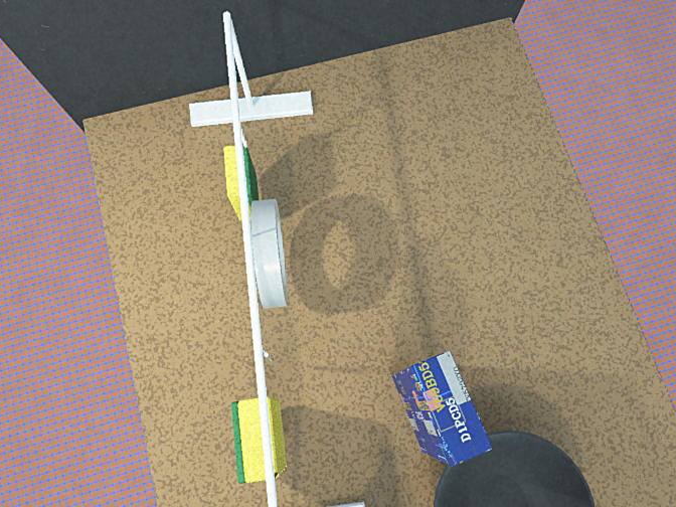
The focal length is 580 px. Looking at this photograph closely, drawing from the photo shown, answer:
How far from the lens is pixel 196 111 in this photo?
76.0 cm

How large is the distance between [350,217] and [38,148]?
1.284m

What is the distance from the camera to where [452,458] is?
19.74 inches

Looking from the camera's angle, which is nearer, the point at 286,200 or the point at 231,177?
the point at 231,177

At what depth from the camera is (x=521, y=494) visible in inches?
25.59

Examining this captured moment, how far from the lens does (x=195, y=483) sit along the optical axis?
0.653m

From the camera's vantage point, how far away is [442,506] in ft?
2.037

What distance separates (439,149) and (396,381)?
1.019 feet

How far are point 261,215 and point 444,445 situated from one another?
0.903 feet

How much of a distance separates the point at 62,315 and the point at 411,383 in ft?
4.133

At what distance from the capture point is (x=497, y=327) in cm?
70.3

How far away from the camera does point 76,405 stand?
1471 mm

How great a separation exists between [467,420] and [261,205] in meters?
0.286

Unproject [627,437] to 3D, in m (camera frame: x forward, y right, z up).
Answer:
(0.671, 0.339, -0.215)

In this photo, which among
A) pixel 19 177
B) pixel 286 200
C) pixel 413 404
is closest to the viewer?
pixel 413 404

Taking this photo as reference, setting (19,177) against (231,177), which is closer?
(231,177)

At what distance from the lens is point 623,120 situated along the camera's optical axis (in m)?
1.700

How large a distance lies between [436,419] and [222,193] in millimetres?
400

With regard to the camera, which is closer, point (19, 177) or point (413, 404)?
point (413, 404)

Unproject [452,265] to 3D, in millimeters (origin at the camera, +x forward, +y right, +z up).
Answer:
(723, 144, -15)

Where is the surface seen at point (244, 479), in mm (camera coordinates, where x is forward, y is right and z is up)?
(515, -83, -201)

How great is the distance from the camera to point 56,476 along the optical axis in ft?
4.684

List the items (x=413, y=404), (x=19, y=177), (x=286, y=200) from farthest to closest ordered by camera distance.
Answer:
(x=19, y=177) > (x=286, y=200) > (x=413, y=404)
